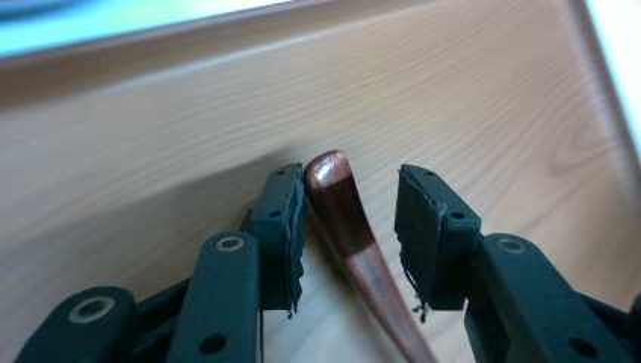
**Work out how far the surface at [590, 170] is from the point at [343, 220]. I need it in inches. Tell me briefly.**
8.8 in

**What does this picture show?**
A dark two-fingered gripper is open around the rounded end of a glossy reddish-brown stick-like object, above a light wood-grain surface.

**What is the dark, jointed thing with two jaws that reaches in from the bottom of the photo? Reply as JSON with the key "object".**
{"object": "gripper"}

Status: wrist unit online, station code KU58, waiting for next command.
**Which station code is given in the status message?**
KU58

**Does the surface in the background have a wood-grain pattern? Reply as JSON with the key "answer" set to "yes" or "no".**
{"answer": "yes"}

